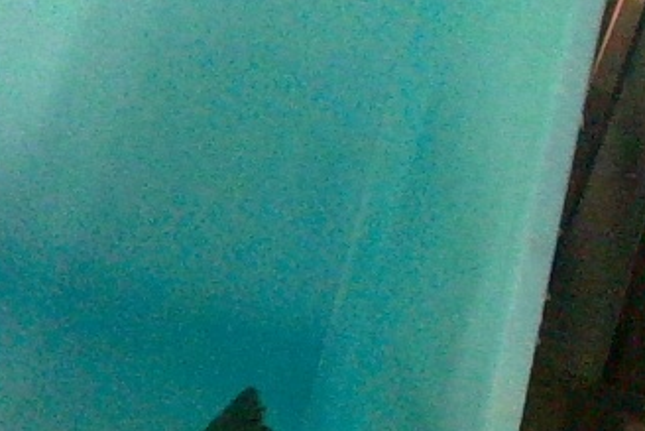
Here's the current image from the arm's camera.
Tell me the distance from the camera to the bin at [52, 140].
16.0cm.
Does the ray from the fingers go within 4.2cm of the bin at [52, 140]? Write 1 for yes and 0 for no.
0
